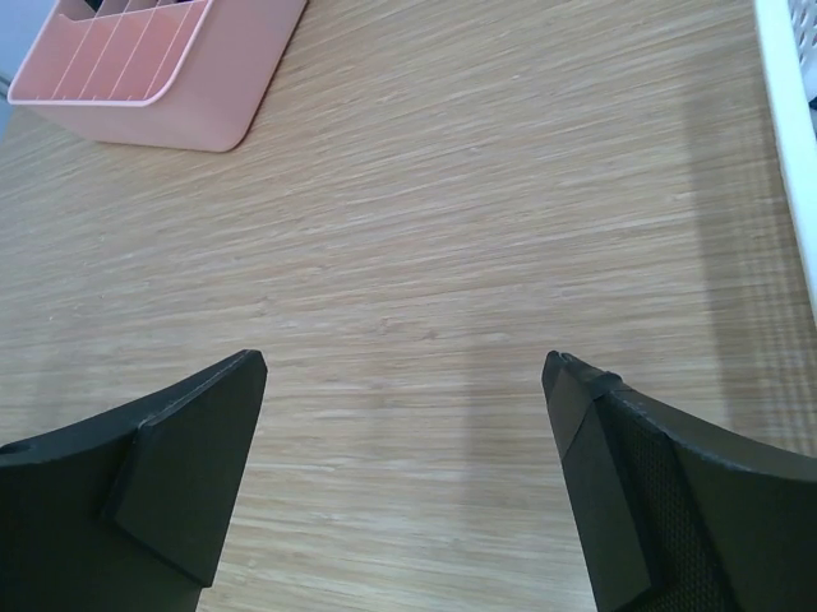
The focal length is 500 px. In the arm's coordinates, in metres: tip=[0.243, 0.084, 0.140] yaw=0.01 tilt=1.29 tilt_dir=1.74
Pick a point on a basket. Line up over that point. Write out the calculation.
Basket: at (787, 22)
Going straight down, the gripper lands at: (524, 424)
Error right in the image ≈ 0.127 m
Error up in the image ≈ 0.118 m
Image right, in the arm's axes = (cos(yaw), sin(yaw)) = (cos(0.01), sin(0.01)) = (1.000, 0.010)
Image up, in the arm's axes = (-sin(yaw), cos(yaw)) = (-0.010, 1.000)
Move = error right · image right + error up · image up = 0.127 · (1.000, 0.010) + 0.118 · (-0.010, 1.000) = (0.126, 0.119) m
New position = tip + move = (0.243, 0.084) + (0.126, 0.119) = (0.369, 0.203) m
Length of the move = √(0.126² + 0.119²) = 0.173 m
Lined up to begin with (within 0.02 m)? 0.173 ≥ 0.02, so no
